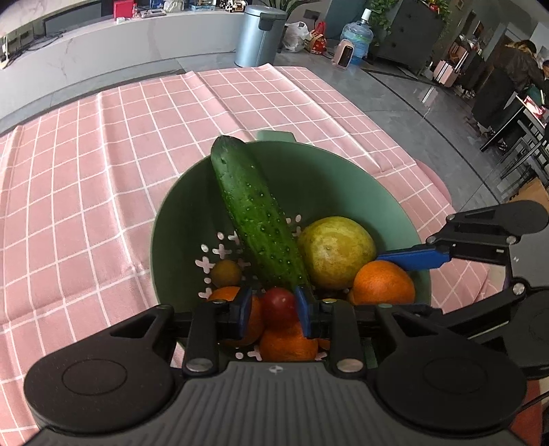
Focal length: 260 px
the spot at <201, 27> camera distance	114 centimeters.
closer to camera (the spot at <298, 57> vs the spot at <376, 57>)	The spot at <298, 57>.
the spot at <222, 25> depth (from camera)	119 centimeters.
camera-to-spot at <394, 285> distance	15 centimeters.
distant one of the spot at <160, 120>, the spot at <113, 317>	The spot at <160, 120>.
